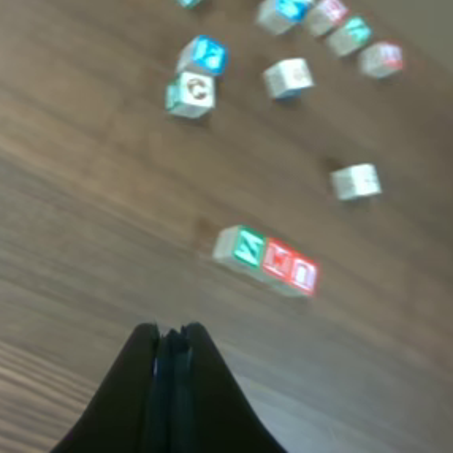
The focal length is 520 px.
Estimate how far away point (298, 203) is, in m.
0.51
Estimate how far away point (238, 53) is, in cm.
52.4
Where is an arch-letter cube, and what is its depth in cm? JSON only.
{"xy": [203, 56], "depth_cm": 46.4}
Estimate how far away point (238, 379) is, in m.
0.43
